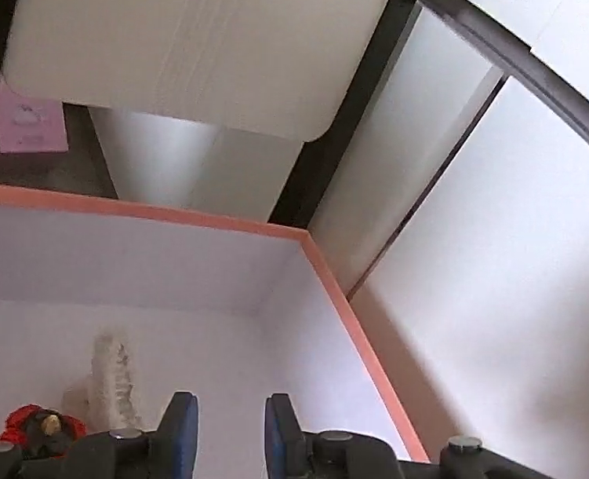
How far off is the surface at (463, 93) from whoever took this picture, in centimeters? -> 50.1
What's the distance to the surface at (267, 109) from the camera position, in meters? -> 0.536
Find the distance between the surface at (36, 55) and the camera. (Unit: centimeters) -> 40.5
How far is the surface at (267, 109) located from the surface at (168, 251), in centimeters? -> 15.8
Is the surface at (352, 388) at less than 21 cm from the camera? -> Nope.
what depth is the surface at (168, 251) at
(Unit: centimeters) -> 52.8
